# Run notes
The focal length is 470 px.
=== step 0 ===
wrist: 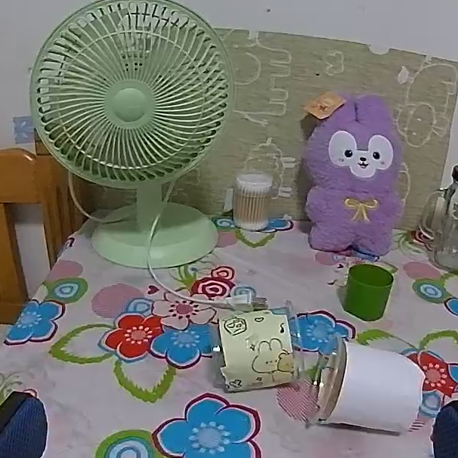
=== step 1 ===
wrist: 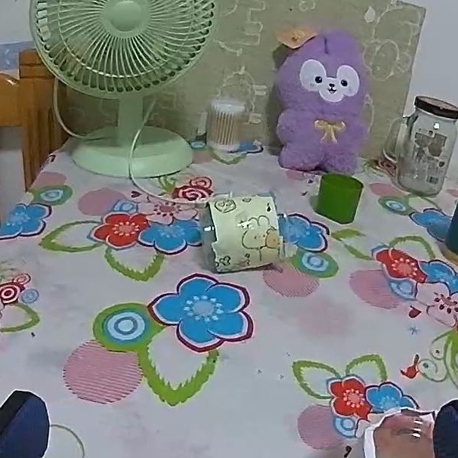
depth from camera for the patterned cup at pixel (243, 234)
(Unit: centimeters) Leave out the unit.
40.1

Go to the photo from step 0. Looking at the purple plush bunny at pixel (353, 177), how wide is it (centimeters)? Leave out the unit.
13.4

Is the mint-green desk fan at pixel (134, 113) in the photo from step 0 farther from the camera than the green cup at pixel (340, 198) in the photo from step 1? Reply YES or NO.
NO

